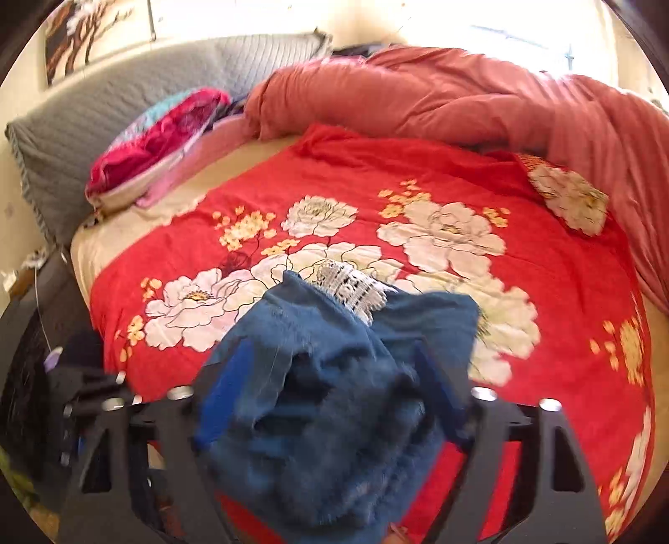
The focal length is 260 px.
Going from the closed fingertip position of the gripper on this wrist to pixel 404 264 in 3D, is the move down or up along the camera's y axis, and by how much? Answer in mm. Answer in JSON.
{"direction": "up", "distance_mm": 49}

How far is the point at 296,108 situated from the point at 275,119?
0.112 m

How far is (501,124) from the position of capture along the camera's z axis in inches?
13.62

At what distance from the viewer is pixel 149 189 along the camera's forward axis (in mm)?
600

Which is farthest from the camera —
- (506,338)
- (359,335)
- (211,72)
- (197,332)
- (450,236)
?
(211,72)

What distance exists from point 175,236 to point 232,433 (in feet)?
1.202

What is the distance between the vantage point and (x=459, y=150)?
43.3 cm

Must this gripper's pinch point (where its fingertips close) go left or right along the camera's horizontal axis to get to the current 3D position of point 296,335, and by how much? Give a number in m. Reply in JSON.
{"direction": "left", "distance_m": 0.024}

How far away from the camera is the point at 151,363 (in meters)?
0.212

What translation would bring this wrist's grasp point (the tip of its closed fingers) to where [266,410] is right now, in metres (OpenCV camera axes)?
(-0.039, 0.041, 0.000)

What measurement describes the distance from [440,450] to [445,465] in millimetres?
13

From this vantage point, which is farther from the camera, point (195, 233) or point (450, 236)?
point (195, 233)

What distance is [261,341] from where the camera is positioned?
6.25 inches

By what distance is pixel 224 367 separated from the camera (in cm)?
9.1

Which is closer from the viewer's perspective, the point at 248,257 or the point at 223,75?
the point at 248,257

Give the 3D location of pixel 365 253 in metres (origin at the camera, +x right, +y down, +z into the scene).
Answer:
(0.040, -0.026, 0.306)

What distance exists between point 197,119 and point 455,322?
3.258 feet

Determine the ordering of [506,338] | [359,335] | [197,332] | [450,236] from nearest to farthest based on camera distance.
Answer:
[359,335] < [506,338] < [197,332] < [450,236]

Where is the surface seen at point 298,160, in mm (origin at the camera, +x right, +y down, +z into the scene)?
(-79, -271, 563)

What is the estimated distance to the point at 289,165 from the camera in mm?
542

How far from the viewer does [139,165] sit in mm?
552

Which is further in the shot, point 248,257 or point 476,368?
point 248,257

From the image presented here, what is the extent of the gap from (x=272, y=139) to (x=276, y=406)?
876 millimetres

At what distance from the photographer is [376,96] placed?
0.487 m

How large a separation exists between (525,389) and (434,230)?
23.1cm

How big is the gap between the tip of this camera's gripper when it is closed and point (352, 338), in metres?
0.036

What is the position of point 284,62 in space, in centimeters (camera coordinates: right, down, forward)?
(-30.2, -134.8, 118.7)
